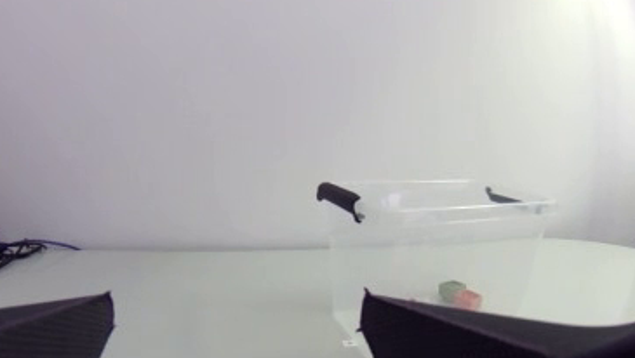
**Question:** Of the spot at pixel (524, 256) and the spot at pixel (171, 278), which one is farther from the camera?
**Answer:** the spot at pixel (171, 278)

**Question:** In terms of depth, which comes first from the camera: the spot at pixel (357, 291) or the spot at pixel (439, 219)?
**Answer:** the spot at pixel (439, 219)

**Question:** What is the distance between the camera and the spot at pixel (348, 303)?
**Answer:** 46.1 centimeters

